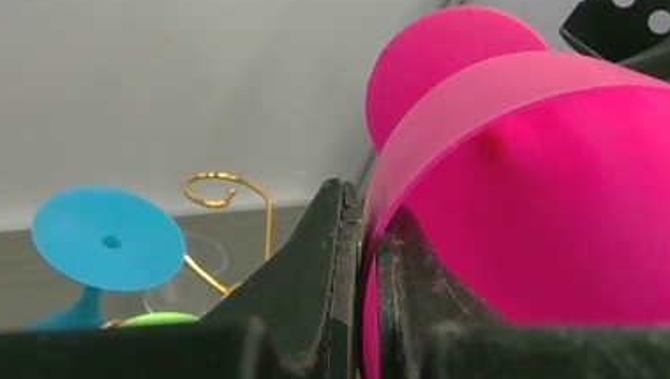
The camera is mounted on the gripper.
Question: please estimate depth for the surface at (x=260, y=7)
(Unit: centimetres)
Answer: 93.6 cm

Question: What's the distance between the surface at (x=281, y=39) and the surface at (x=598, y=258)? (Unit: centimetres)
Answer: 85.7 cm

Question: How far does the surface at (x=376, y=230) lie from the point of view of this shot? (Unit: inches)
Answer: 4.6 in

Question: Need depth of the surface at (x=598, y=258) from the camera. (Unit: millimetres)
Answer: 165 mm

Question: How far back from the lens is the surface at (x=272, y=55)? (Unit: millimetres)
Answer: 995 mm

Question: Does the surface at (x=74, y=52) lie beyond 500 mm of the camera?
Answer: Yes

